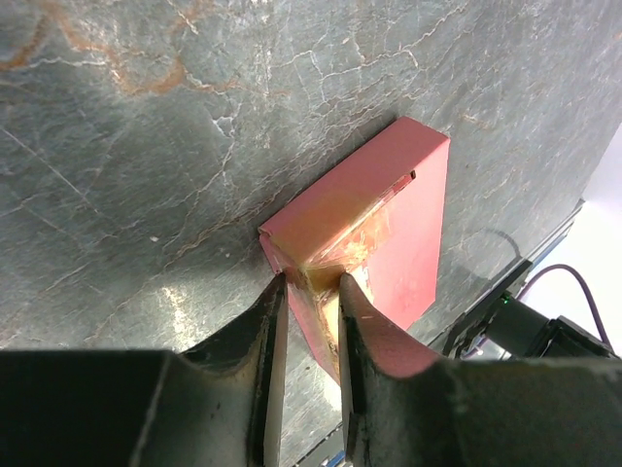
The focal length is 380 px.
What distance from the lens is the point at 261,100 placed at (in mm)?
113

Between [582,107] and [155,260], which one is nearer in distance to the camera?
[155,260]

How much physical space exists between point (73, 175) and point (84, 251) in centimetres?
2.2

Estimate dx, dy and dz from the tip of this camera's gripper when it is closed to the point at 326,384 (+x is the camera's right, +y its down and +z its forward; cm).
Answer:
(0.8, 8.2, 10.8)

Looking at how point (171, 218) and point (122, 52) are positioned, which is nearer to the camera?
point (122, 52)

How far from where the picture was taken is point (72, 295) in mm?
103

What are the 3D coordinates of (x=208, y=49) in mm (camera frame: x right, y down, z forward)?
(-27, -47, 95)

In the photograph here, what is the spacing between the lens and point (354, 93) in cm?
13.8

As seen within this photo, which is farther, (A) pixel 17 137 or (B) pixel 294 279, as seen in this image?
(B) pixel 294 279

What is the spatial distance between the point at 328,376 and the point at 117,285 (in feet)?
0.577

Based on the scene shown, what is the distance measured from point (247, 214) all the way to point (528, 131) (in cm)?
24.8

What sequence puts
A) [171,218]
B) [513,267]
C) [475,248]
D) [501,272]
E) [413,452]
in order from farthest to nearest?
[513,267] → [501,272] → [475,248] → [171,218] → [413,452]

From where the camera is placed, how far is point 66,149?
0.085 metres

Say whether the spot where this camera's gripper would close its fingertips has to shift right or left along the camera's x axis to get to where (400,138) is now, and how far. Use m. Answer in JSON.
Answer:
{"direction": "right", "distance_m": 0.036}

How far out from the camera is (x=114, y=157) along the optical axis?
0.304 feet

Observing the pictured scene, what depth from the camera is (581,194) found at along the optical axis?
23.03 inches

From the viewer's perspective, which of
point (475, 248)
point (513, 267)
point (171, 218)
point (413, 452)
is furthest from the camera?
point (513, 267)

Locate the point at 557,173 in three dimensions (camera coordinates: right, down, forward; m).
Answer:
(0.263, -0.066, 0.414)

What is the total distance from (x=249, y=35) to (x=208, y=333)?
0.106 meters

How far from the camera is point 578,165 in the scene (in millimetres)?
470

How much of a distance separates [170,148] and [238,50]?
32 millimetres

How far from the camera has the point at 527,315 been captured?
0.459 m

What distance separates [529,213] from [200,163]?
1.315ft

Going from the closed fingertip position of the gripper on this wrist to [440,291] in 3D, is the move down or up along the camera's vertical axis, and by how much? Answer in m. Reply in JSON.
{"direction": "down", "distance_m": 0.030}

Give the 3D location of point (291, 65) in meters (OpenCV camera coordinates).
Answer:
(-0.008, -0.051, 0.114)

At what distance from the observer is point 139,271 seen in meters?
0.114

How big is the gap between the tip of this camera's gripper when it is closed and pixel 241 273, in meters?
0.027
